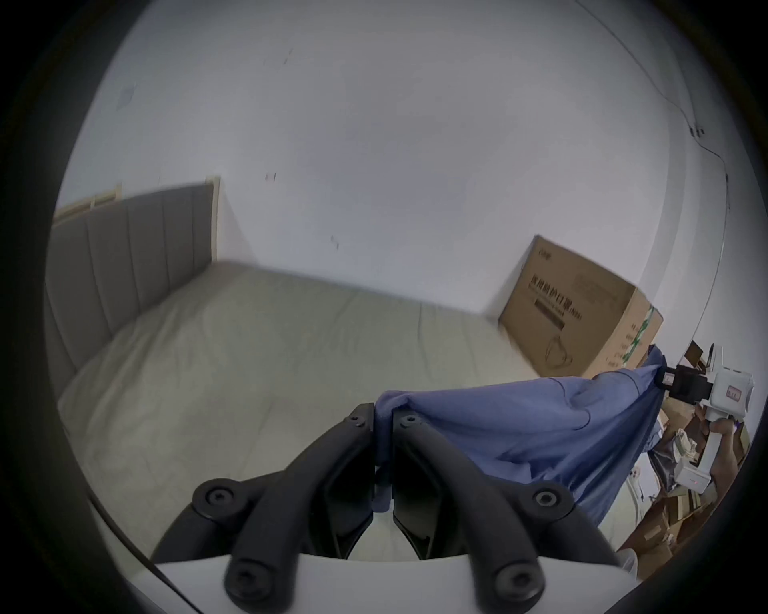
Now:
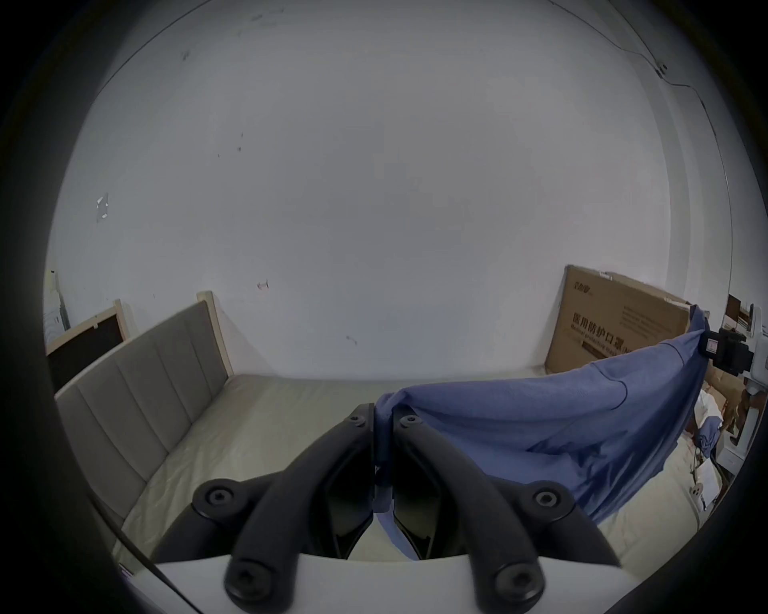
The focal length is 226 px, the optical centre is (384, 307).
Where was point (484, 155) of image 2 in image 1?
[487, 124]
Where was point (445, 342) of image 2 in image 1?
[415, 264]
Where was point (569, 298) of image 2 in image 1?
[531, 261]
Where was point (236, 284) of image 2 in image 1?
[246, 174]
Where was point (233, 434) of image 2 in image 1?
[208, 298]
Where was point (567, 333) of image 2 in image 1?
[524, 292]
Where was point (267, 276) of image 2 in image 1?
[277, 170]
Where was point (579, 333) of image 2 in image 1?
[534, 292]
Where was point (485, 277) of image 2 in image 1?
[462, 218]
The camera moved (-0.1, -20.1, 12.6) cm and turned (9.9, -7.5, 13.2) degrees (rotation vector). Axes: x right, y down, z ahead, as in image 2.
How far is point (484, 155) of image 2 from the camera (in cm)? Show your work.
Match in image 1: (487, 124)
Lens distortion: too large to triangulate
Estimated depth: about 64.1 cm
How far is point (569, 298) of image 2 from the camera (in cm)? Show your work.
Match in image 1: (531, 261)
Lens distortion: too large to triangulate
Estimated depth: about 77.9 cm
